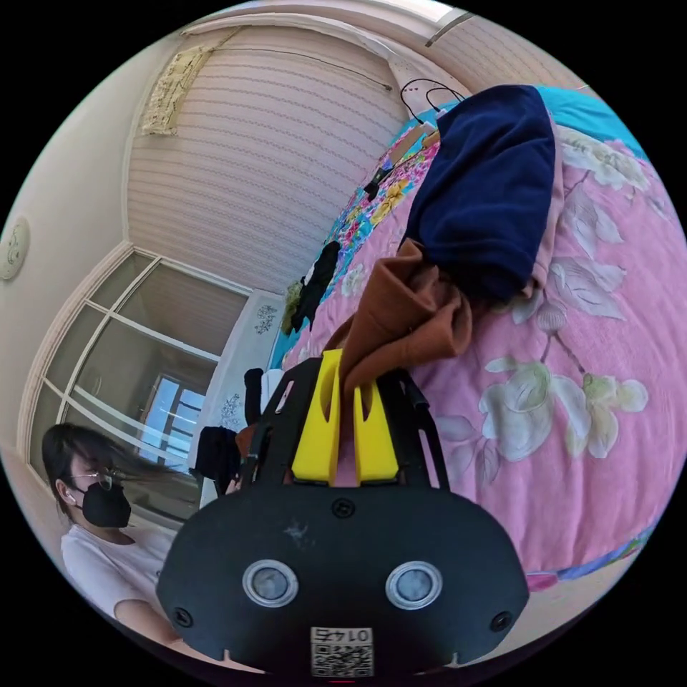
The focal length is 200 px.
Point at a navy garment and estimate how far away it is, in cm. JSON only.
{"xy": [480, 211], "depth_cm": 12.7}
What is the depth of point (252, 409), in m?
0.835
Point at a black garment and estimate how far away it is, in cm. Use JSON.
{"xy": [325, 265], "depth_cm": 91.3}
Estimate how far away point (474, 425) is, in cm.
15.4
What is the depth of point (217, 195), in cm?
115.3
